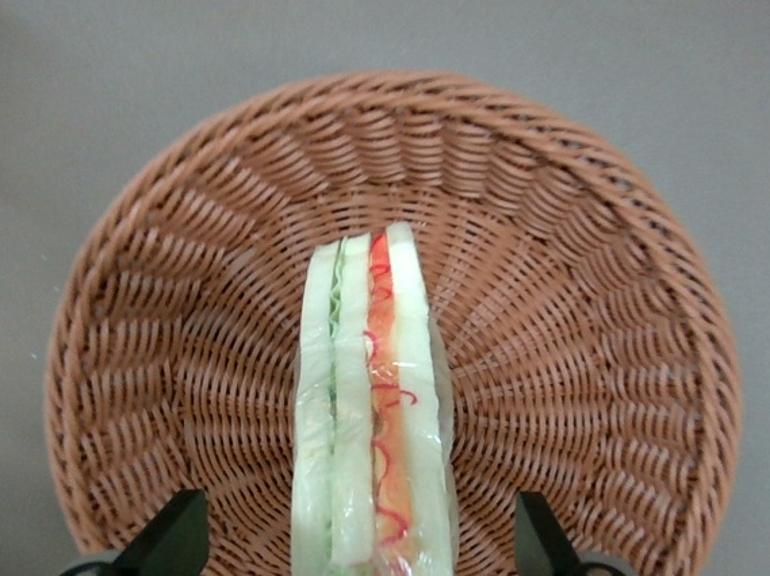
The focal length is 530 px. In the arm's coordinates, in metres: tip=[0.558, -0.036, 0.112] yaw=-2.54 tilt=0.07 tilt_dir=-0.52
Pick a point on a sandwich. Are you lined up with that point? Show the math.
Sandwich: pixel (371, 392)
Where the gripper would land: (365, 499)
Gap right in the image ≈ 0.001 m
Gap up in the image ≈ 0.031 m
Image right, in the arm's axes = (cos(yaw), sin(yaw)) = (cos(-2.54), sin(-2.54)) = (-0.824, -0.566)
Image up, in the arm's axes = (-sin(yaw), cos(yaw)) = (0.566, -0.824)
Move = gap right * image right + gap up * image up = 0.001 * (-0.824, -0.566) + 0.031 * (0.566, -0.824) = (0.017, -0.026) m
New position = tip + move = (0.558, -0.036) + (0.017, -0.026) = (0.575, -0.062) m
Distance to move = sqrt(0.017^2 + (-0.026)^2) = 0.031 m
Lined up (within 0.02 m)? 0.031 >= 0.02, so no
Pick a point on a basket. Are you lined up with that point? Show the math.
Basket: pixel (590, 271)
Where the gripper would land: (365, 499)
Gap right in the image ≈ 0.096 m
Gap up in the image ≈ 0.071 m
Image right, in the arm's axes = (cos(yaw), sin(yaw)) = (cos(-2.54), sin(-2.54)) = (-0.824, -0.566)
Image up, in the arm's axes = (-sin(yaw), cos(yaw)) = (0.566, -0.824)
Move = gap right * image right + gap up * image up = 0.096 * (-0.824, -0.566) + 0.071 * (0.566, -0.824) = (-0.039, -0.113) m
New position = tip + move = (0.558, -0.036) + (-0.039, -0.113) = (0.519, -0.149) m
Distance to move = sqrt((-0.039)^2 + (-0.113)^2) = 0.120 m
Lined up (within 0.02 m)? 0.120 >= 0.02, so no
